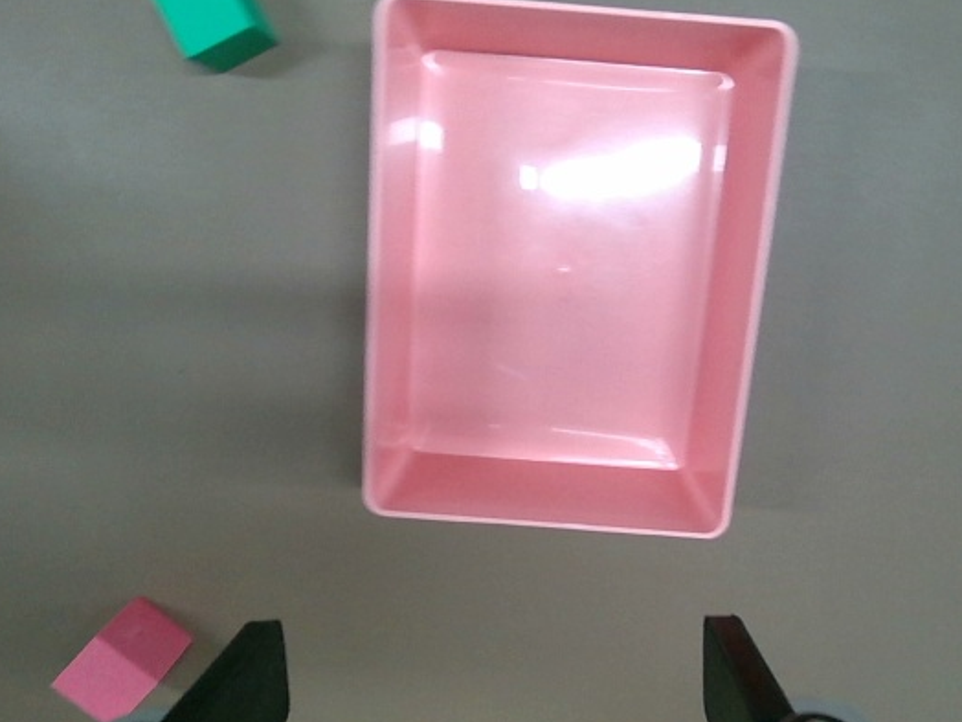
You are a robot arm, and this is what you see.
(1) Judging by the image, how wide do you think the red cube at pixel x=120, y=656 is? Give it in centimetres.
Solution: Approx. 6.1 cm
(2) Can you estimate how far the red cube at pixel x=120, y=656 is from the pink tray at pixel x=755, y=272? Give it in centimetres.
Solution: Approx. 54.6 cm
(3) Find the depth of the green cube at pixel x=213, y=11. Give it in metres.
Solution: Approx. 0.443 m
